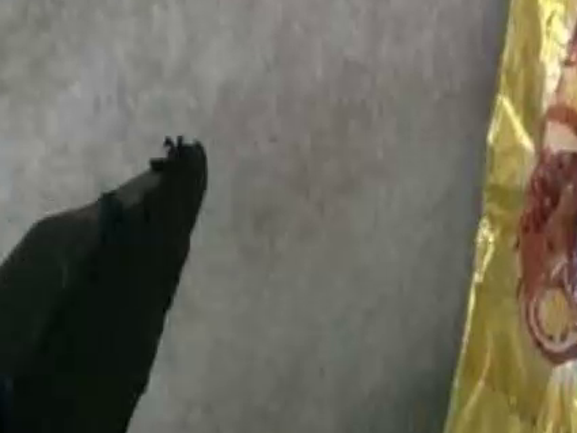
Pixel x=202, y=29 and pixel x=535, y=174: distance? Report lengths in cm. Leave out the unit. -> 9.6
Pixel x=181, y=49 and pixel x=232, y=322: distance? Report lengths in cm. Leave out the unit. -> 5.9
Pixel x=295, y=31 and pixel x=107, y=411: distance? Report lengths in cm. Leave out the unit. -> 10.7
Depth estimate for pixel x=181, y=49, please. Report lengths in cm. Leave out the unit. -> 18.9
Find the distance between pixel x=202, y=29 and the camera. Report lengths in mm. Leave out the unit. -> 189
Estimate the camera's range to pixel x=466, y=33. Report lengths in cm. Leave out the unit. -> 17.5
